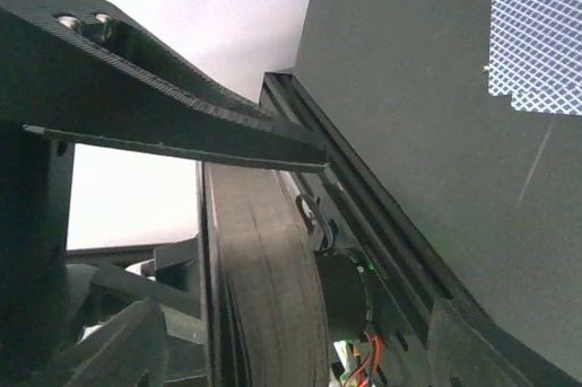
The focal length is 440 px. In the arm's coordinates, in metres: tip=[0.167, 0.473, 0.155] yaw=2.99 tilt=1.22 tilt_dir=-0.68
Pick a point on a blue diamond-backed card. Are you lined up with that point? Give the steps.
Blue diamond-backed card: pixel (573, 7)
Where the gripper would land if it went straight down: right of the image
Offset right in the image: about -0.037 m
Offset up in the image: about 0.106 m
Image right, in the arm's axes = (cos(yaw), sin(yaw)) = (cos(2.99), sin(2.99)) = (-0.989, 0.151)
Image up, in the arm's axes = (-sin(yaw), cos(yaw)) = (-0.151, -0.989)
Move = offset right * image right + offset up * image up = -0.037 * (-0.989, 0.151) + 0.106 * (-0.151, -0.989) = (0.021, -0.110) m
Goal = tip + move = (0.167, 0.473) + (0.021, -0.110) = (0.188, 0.363) m
Distance to move = sqrt(0.021^2 + (-0.110)^2) = 0.112 m
Lined up (within 0.02 m)? 0.112 >= 0.02, so no
